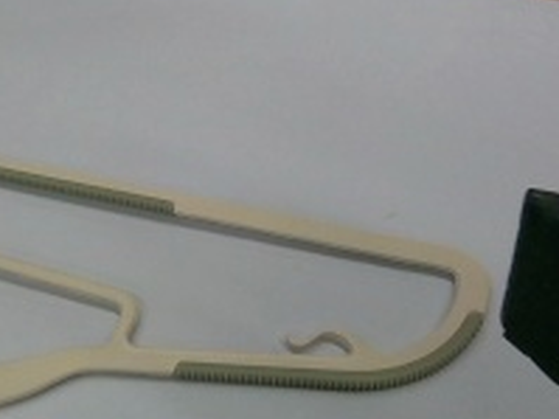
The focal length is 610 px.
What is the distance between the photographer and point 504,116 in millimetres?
336

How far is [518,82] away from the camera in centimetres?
35.5

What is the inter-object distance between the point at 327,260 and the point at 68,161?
141mm

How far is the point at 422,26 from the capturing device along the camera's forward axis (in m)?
0.391

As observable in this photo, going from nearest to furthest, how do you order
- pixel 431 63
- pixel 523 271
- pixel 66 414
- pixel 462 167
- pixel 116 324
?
pixel 523 271
pixel 66 414
pixel 116 324
pixel 462 167
pixel 431 63

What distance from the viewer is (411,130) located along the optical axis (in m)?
0.328

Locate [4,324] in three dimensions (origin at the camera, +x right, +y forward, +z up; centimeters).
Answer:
(-11.4, 24.1, -4.8)

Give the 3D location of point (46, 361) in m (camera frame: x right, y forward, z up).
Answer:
(-0.090, 0.228, -0.059)

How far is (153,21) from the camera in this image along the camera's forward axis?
0.396m

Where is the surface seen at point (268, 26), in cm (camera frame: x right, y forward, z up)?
(-0.8, 39.1, 11.7)

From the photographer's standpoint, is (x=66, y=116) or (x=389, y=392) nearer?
(x=389, y=392)

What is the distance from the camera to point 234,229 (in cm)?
28.0

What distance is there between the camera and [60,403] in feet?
0.723

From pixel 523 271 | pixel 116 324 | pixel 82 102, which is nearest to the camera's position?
pixel 523 271

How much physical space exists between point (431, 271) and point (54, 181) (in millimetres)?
178

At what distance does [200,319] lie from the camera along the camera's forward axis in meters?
0.248

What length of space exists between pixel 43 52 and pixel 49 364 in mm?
225

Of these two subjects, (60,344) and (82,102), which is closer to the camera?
(60,344)

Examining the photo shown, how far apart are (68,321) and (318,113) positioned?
17.1 centimetres

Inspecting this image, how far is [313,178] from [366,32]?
5.23 inches

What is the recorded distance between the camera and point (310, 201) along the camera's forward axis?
0.294 meters

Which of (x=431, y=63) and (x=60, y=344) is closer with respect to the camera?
(x=60, y=344)

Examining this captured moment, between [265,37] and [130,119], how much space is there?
108mm
